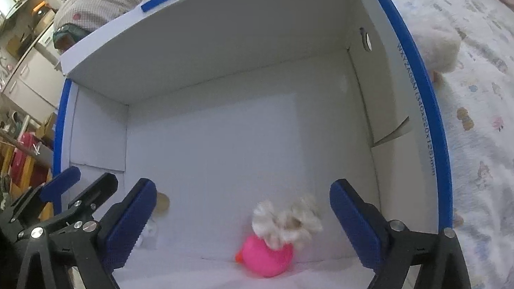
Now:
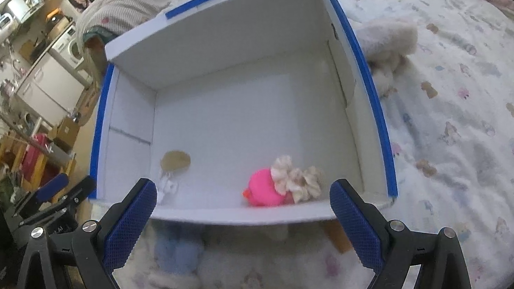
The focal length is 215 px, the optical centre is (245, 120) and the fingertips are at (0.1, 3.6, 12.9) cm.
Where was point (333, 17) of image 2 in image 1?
[373, 12]
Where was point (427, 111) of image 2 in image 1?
[461, 146]
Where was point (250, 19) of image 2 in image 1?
[246, 13]
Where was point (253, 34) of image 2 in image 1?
[250, 35]
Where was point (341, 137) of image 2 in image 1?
[363, 183]
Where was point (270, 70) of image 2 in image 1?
[270, 84]
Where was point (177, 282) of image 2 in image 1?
out of view
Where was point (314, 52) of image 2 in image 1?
[329, 64]
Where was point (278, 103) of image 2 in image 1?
[280, 133]
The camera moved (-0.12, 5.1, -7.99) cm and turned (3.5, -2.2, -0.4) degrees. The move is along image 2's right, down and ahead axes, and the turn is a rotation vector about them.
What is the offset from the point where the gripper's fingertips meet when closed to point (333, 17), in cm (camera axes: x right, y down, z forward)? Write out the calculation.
Same point in image 1: (373, 12)
Lens distortion: too large to triangulate
Depth by eye ≈ 18.4 cm
Right of the camera ≈ 8.8 cm
Down from the camera ≈ -10.3 cm
Offset = (right, down, depth) - fingertips = (8.8, -10.3, 18.4) - (0.1, 3.6, 12.9) = (8.7, -13.9, 5.5) cm
If I closed now, would that point be between the fingertips? no
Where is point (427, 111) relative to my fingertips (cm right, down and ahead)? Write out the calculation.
Same point in image 1: (461, 146)
Lens distortion: too large to triangulate
Depth by eye ≈ 21.1 cm
Right of the camera ≈ 24.5 cm
Down from the camera ≈ -1.3 cm
Offset = (right, down, depth) - fingertips = (24.5, -1.3, 21.1) - (0.1, 3.6, 12.9) = (24.4, -4.9, 8.2) cm
If I closed now, would that point be between the fingertips? no
